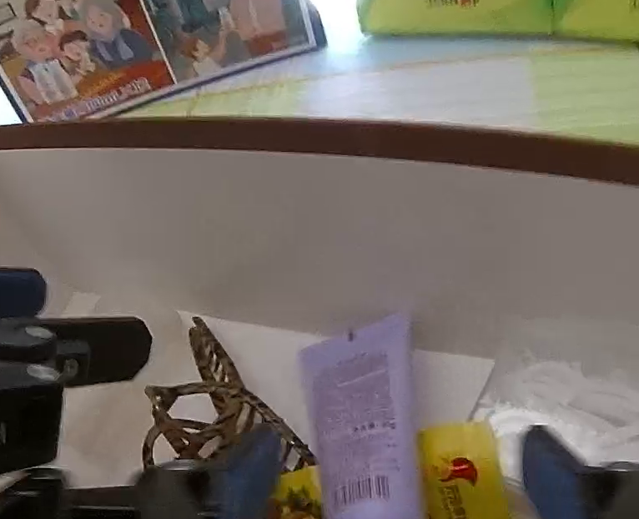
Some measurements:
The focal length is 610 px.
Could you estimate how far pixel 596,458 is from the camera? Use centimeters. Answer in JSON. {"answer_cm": 18.4}
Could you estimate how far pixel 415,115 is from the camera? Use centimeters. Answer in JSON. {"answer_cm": 35.2}
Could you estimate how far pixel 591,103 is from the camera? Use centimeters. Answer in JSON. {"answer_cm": 32.6}
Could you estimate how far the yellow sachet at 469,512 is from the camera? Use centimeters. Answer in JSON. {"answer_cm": 18.3}
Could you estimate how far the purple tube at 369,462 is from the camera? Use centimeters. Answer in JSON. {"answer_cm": 19.0}
